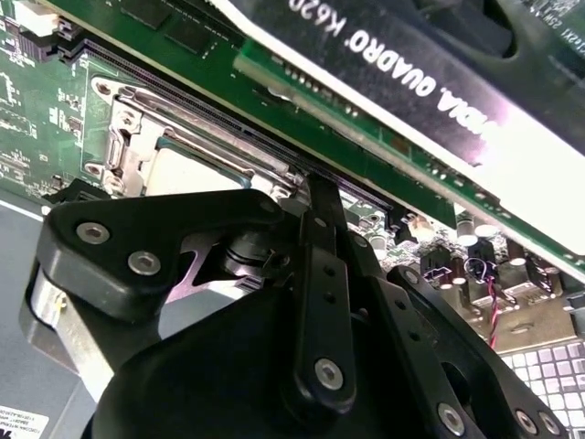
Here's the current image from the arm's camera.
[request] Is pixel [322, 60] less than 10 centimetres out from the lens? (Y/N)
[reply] Y
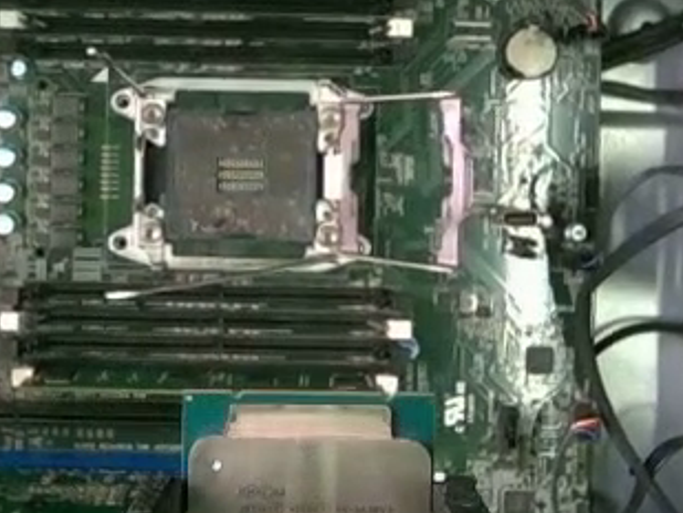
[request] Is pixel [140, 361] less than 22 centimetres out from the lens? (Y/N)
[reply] N
